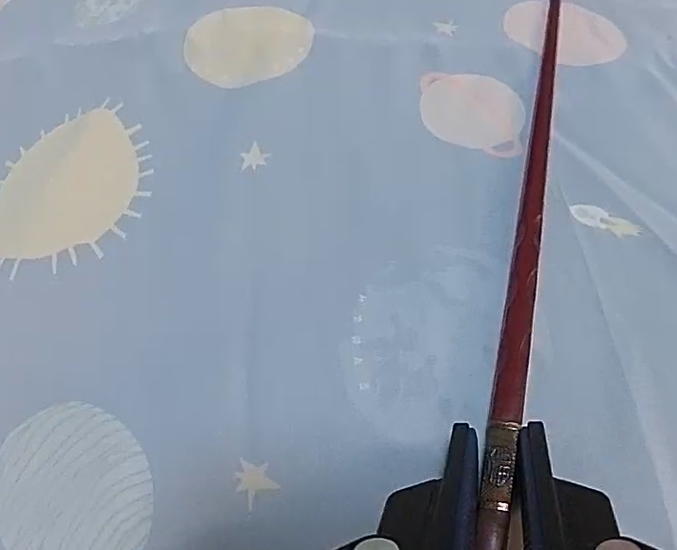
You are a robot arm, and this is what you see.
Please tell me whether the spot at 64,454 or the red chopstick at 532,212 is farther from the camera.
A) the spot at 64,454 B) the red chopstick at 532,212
B
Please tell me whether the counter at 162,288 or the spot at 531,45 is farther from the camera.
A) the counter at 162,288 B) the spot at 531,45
B
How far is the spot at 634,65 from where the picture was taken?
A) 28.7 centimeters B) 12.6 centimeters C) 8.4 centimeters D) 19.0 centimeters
D
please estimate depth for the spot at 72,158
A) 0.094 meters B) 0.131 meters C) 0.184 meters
C
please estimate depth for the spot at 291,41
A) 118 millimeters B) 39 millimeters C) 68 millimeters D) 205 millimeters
D
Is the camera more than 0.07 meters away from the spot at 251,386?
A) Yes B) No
A
